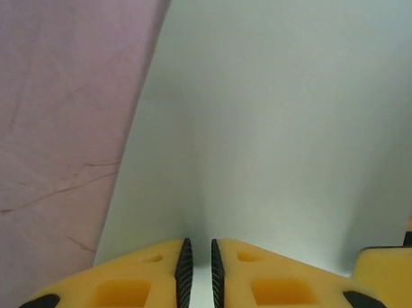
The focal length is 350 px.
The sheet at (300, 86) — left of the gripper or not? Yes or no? no
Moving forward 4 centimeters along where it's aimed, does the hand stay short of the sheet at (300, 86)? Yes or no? no
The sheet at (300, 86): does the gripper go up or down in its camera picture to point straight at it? up
